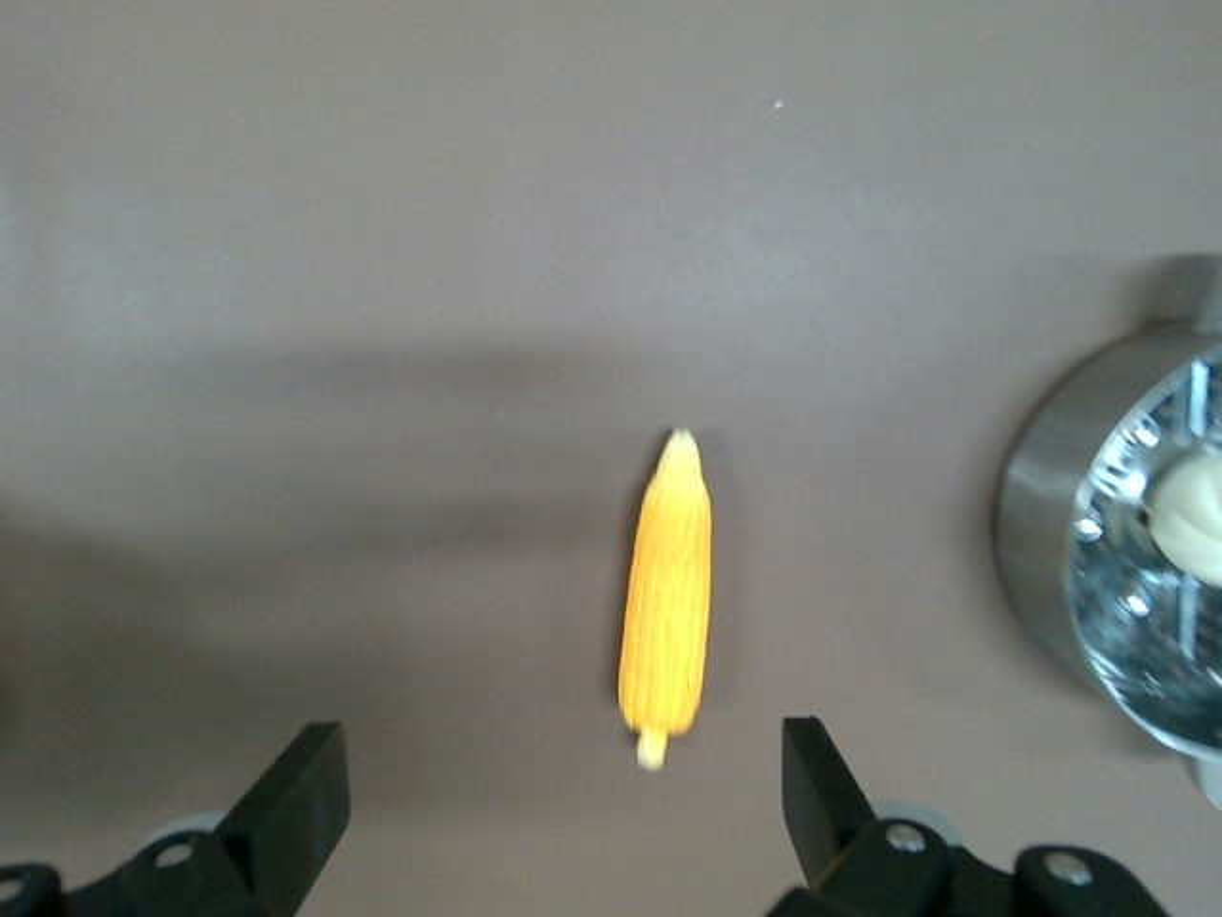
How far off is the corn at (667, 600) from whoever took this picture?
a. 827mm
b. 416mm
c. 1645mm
b
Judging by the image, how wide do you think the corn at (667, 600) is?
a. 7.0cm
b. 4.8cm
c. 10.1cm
b
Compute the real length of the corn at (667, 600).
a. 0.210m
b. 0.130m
a
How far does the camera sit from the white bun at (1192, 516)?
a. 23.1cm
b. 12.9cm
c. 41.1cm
c
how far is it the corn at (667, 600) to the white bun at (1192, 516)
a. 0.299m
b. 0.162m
a
